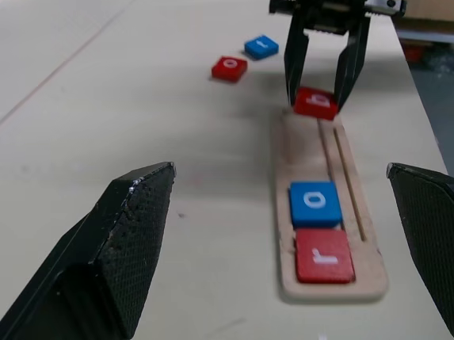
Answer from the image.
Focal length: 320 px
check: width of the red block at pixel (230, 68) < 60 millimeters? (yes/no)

Yes.

